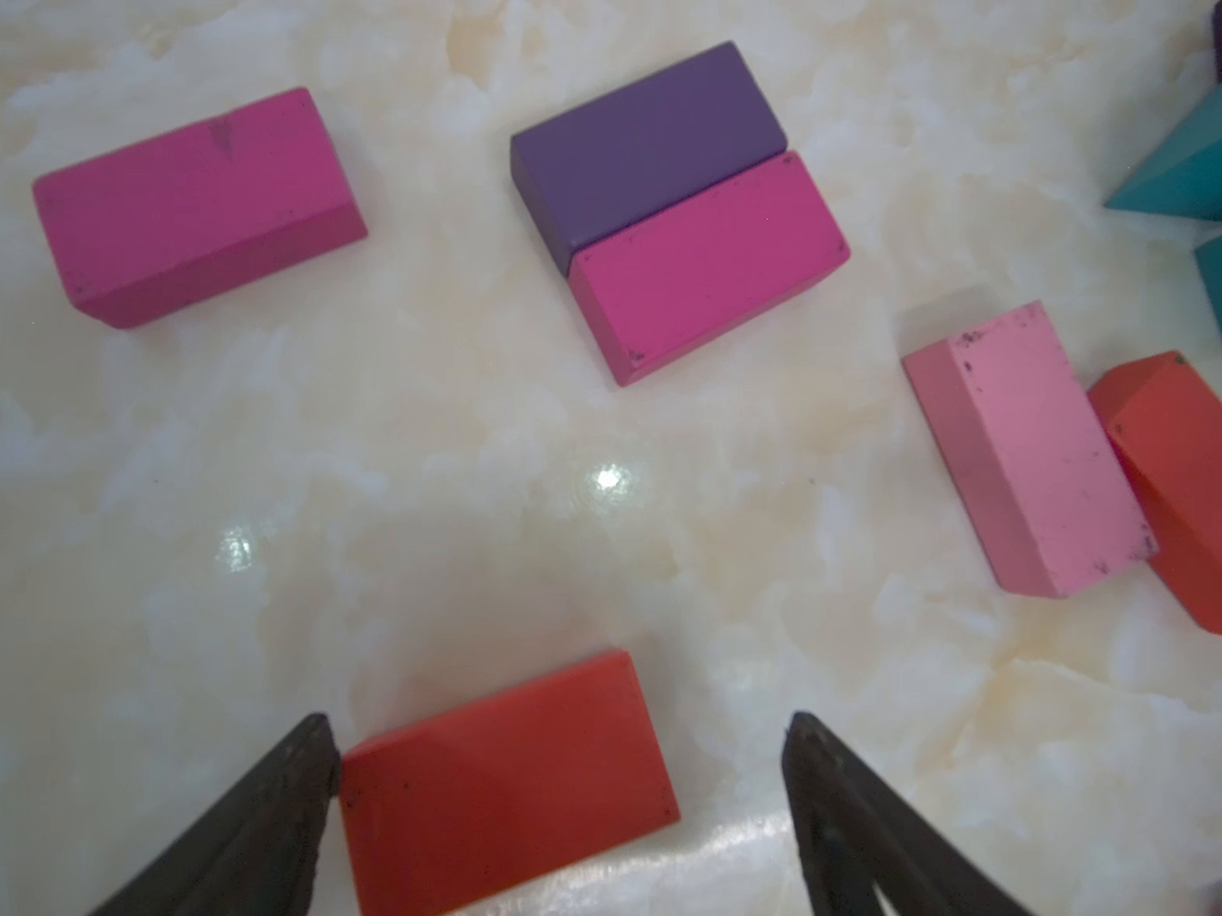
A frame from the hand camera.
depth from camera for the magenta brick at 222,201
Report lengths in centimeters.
11.0
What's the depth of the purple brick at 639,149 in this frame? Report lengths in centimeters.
11.9
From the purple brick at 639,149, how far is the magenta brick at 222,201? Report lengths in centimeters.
9.1
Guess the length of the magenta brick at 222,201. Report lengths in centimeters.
6.0
